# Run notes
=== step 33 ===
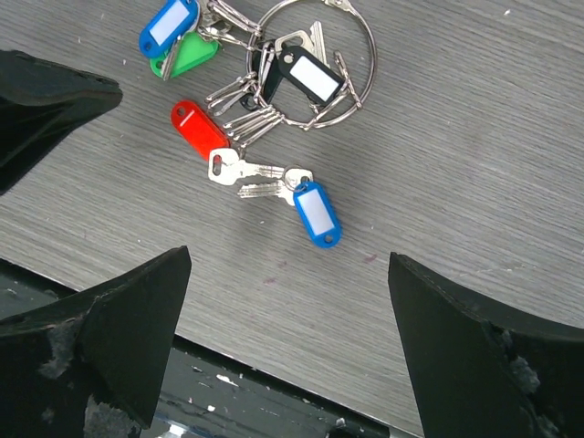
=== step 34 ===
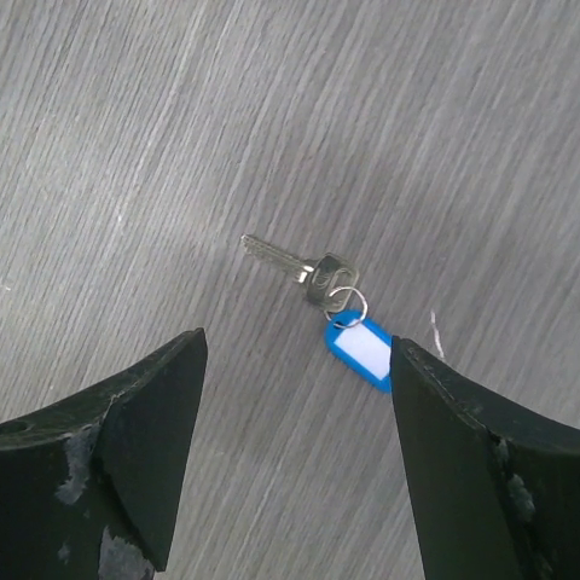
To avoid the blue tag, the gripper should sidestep left.
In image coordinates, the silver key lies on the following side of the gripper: right.
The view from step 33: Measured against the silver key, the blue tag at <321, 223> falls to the right in the image.
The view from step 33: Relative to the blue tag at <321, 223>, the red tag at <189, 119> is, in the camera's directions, 3.5 inches to the left, 2.7 inches up and 0.2 inches back.
